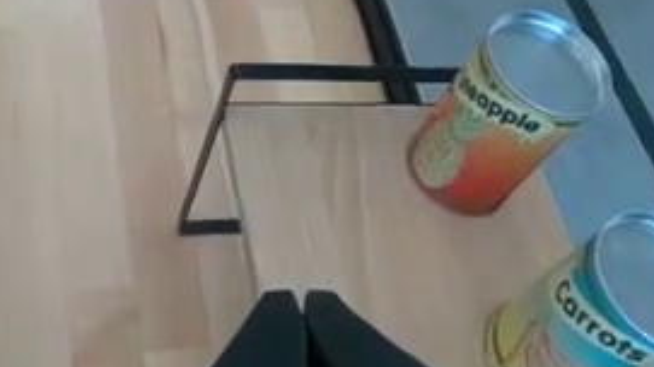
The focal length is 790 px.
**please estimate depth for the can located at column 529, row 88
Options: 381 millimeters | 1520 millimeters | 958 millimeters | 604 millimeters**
381 millimeters

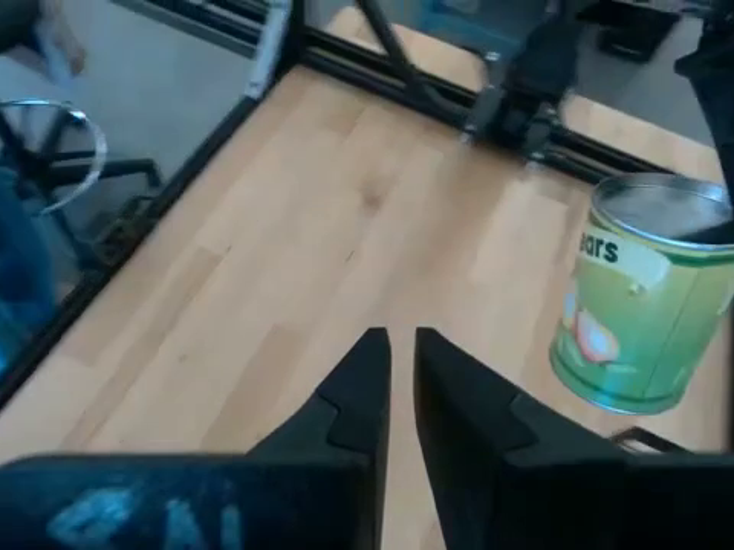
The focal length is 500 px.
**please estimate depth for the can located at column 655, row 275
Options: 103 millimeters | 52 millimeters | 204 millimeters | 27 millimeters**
204 millimeters

